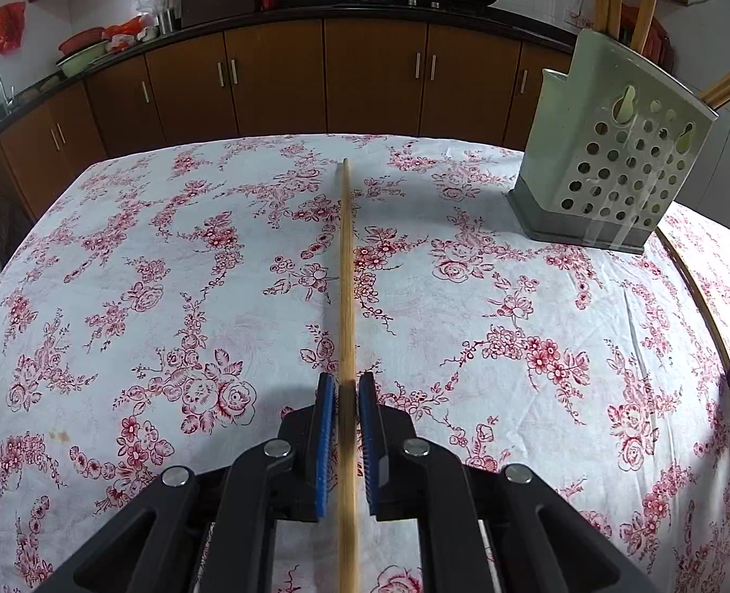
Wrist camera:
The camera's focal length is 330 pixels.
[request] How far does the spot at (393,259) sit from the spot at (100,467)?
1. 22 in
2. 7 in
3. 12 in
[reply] 2
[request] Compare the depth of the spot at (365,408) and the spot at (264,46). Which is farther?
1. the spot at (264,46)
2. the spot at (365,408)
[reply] 1
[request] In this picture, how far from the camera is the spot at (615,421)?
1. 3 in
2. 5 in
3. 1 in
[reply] 2
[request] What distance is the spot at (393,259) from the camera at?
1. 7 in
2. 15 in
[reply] 1
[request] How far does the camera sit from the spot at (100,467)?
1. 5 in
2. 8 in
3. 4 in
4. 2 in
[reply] 3
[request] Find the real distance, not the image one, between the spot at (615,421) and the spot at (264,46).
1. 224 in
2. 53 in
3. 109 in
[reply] 2
